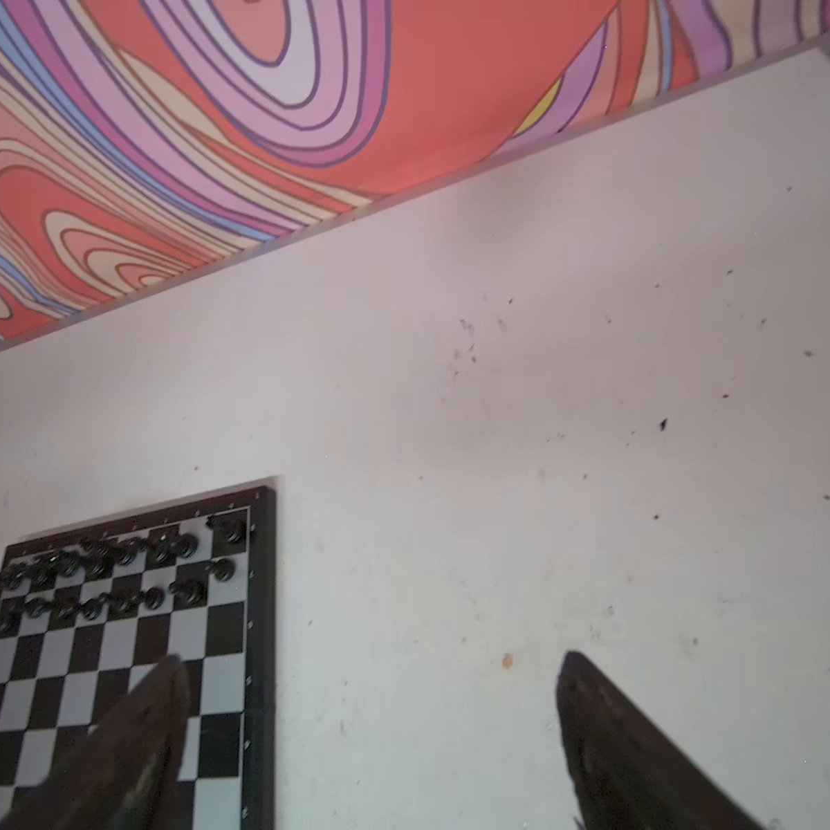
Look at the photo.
quick check: the board at (70, 647) left or right of the tool tip
Tell me briefly. Confirmed: left.
How far does the arm still need to advance before the fingertips are even with the board at (70, 647)? A rough figure will do. Tell me briefly. About 19 cm.
